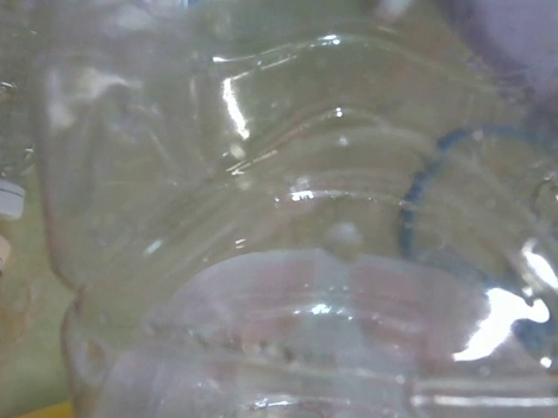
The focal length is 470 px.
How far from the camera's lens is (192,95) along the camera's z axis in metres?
0.223

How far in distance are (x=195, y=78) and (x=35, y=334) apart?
0.608ft

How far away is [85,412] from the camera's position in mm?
76

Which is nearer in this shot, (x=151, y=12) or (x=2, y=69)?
(x=151, y=12)

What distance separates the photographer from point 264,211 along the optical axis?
0.656ft

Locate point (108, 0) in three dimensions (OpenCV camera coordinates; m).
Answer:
(-0.082, -0.100, 0.232)

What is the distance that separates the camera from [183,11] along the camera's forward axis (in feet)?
0.747

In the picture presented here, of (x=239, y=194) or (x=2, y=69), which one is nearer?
(x=239, y=194)

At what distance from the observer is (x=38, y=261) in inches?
11.88

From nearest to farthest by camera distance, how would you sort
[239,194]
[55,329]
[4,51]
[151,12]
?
[239,194]
[151,12]
[55,329]
[4,51]

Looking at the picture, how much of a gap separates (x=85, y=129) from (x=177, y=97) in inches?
1.75

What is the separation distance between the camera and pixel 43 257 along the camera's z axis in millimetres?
303

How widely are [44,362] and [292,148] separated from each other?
202mm

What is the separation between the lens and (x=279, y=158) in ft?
0.685

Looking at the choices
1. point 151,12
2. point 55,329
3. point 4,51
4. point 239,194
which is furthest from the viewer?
point 4,51

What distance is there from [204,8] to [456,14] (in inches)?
4.84

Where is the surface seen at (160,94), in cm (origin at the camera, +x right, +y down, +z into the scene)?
(-5.5, -5.3, 22.4)

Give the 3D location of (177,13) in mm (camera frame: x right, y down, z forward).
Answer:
(-48, -93, 228)

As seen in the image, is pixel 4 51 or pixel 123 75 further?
pixel 4 51

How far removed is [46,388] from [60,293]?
56mm

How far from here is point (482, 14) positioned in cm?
22.3

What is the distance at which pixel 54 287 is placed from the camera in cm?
30.0

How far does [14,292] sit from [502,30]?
12.24 inches
